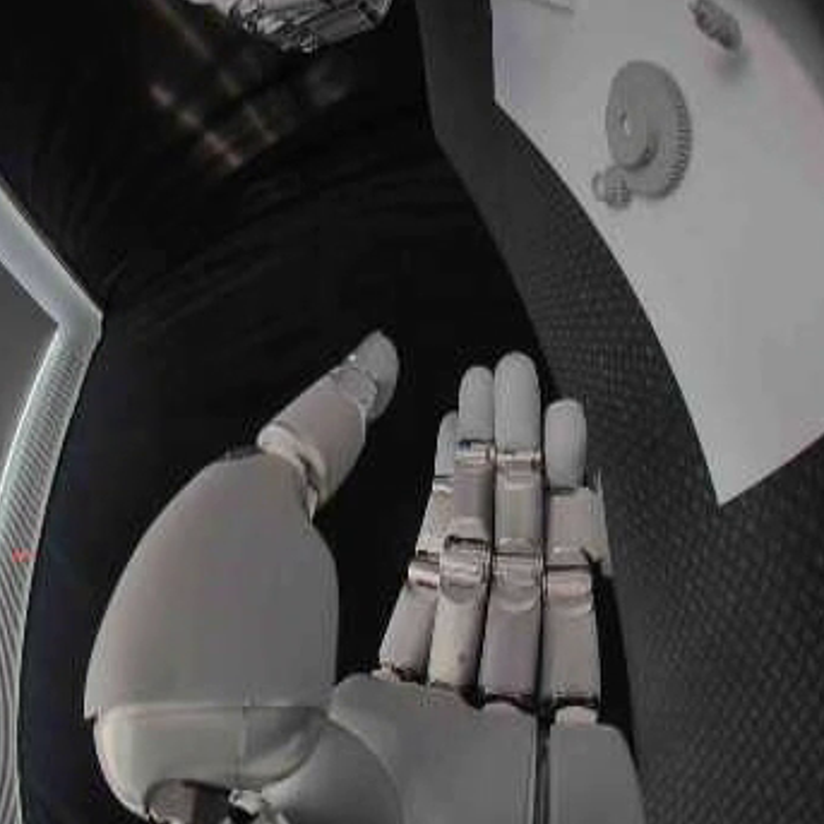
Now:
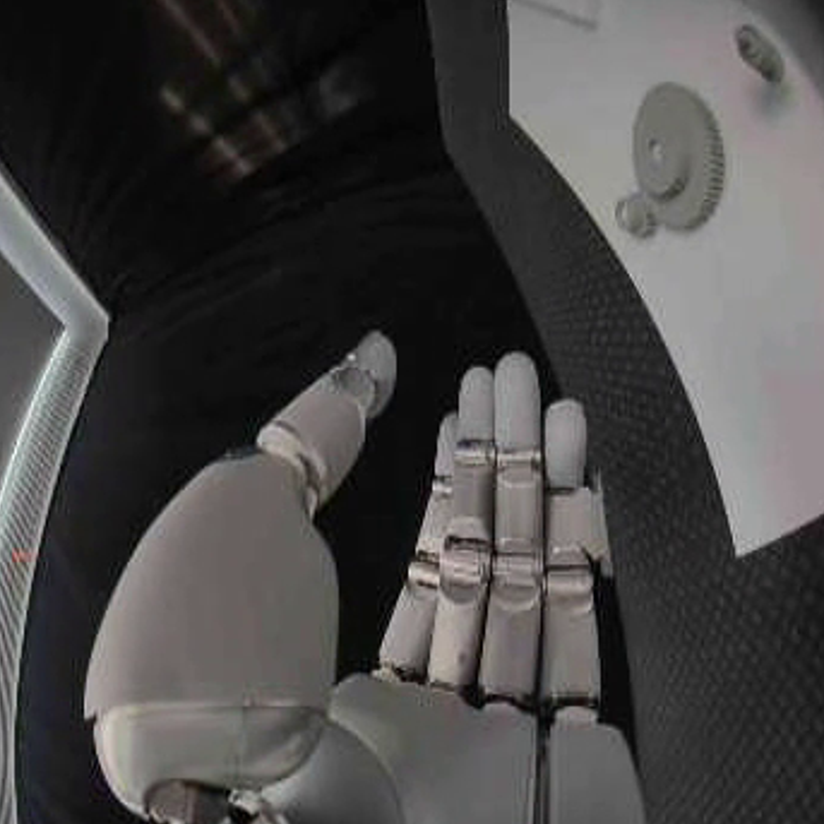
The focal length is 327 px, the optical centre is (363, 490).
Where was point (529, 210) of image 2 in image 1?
[515, 191]
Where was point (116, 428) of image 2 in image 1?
[111, 425]
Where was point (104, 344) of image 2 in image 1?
[98, 341]
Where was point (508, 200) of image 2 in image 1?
[495, 184]
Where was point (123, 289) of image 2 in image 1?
[116, 285]
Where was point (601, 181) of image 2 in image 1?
[580, 157]
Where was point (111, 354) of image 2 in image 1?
[105, 351]
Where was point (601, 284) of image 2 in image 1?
[584, 258]
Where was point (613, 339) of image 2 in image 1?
[596, 310]
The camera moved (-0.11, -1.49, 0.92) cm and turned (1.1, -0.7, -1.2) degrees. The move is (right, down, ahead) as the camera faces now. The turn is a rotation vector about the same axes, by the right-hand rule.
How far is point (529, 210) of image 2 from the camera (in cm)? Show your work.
Same point in image 1: (515, 191)
Lens distortion: too large to triangulate
Depth: about 28.2 cm
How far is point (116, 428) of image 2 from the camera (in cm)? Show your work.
Same point in image 1: (111, 425)
Lens distortion: too large to triangulate
Depth: about 128.7 cm
